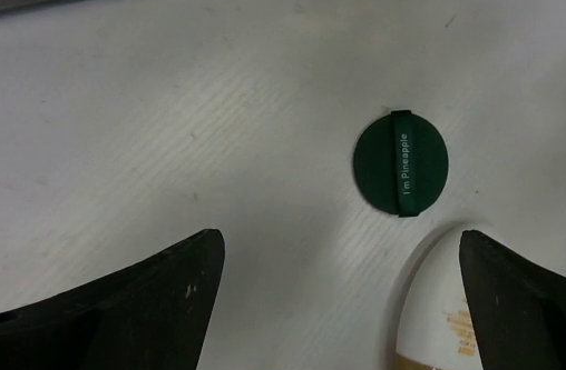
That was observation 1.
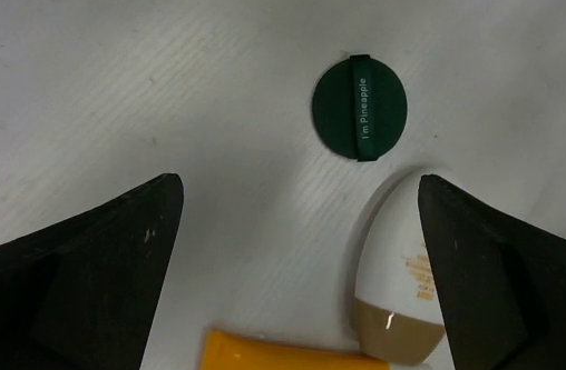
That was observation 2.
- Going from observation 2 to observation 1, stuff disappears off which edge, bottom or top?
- Bottom.
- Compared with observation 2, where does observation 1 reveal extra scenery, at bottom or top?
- Top.
